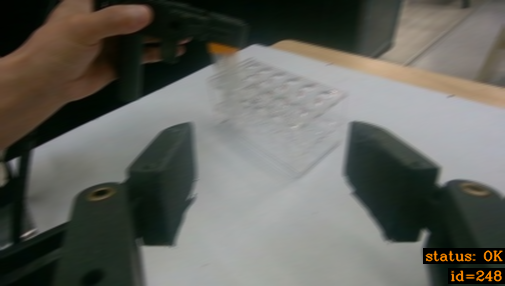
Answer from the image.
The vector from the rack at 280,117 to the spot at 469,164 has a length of 21.2 cm.
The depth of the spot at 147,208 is 7.2 cm.
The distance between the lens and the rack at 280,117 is 26.3 cm.
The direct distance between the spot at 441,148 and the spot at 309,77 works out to 23.3 cm.
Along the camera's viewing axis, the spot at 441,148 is 29.8 cm out.
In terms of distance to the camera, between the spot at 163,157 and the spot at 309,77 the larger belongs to the spot at 309,77.
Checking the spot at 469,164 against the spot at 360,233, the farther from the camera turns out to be the spot at 469,164.
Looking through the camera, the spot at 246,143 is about 34.3 cm away.
